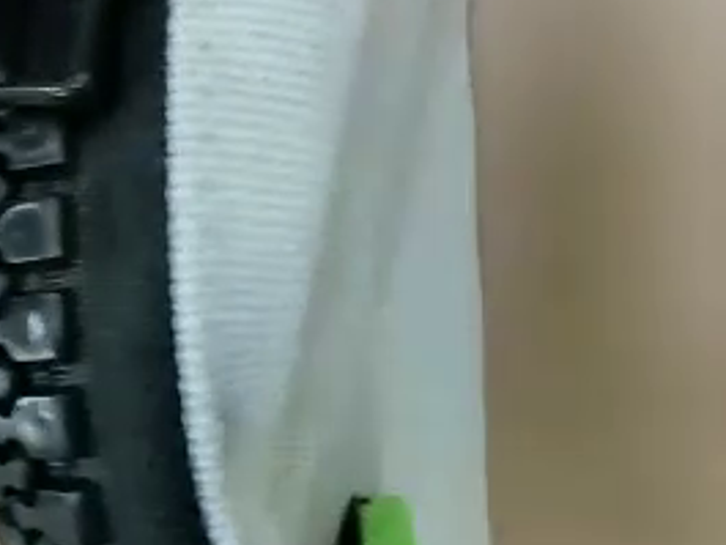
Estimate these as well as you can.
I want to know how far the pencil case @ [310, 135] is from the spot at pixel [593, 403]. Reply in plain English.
The pencil case @ [310, 135] and the spot at pixel [593, 403] sit about 10.5 cm from each other.
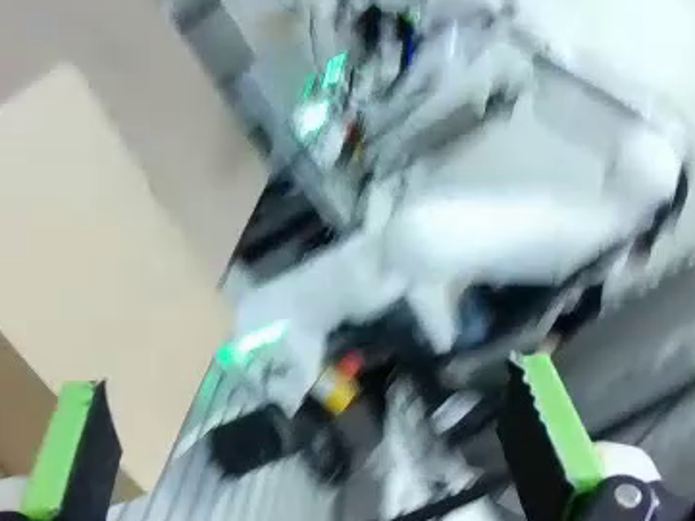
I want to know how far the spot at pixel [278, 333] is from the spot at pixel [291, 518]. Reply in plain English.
The spot at pixel [278, 333] and the spot at pixel [291, 518] sit about 28.5 cm from each other.
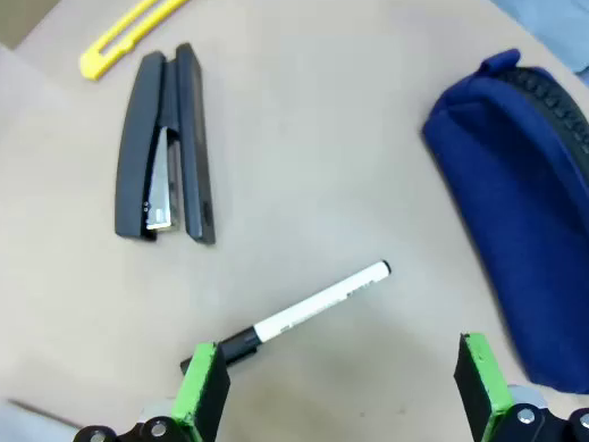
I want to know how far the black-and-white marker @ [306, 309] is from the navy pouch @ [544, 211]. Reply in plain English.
The black-and-white marker @ [306, 309] and the navy pouch @ [544, 211] sit about 15.5 cm from each other.
